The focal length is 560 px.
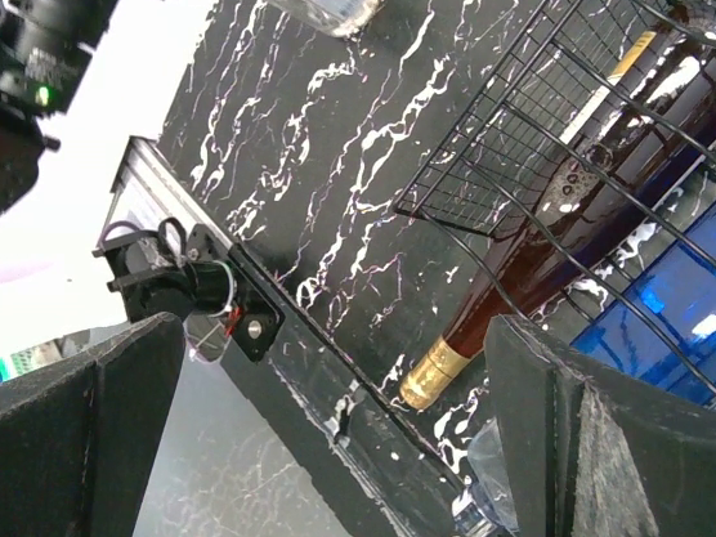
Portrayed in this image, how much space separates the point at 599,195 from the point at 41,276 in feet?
1.56

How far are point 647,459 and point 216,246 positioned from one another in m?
0.65

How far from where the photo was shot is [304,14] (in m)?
0.52

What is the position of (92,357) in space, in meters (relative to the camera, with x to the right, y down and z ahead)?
(-0.050, 0.017, 0.106)

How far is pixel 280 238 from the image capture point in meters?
0.62

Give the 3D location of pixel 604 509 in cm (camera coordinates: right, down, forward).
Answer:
(3.6, 3.5, 8.1)

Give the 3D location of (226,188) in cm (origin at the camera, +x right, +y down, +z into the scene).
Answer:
(-16.2, -9.8, 68.5)

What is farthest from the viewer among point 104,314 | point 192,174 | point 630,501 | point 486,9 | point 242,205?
point 192,174

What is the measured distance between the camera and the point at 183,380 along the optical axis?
71.8 centimetres

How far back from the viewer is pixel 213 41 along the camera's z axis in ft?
2.35

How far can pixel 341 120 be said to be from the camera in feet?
1.86

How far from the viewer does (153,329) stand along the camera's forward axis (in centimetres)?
12.8

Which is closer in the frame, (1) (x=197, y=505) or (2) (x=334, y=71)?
(2) (x=334, y=71)

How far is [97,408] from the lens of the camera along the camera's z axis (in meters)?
0.10

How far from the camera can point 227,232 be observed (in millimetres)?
677

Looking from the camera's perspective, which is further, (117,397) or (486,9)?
(486,9)

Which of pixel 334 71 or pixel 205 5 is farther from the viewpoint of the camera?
pixel 205 5

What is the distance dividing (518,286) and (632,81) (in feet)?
0.47

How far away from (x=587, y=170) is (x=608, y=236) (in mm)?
47

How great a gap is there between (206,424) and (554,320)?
0.45 m

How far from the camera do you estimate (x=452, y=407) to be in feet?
1.54

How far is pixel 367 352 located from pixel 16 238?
579mm

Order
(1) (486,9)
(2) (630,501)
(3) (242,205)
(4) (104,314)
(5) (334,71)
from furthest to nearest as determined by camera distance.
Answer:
(3) (242,205) → (5) (334,71) → (4) (104,314) → (1) (486,9) → (2) (630,501)
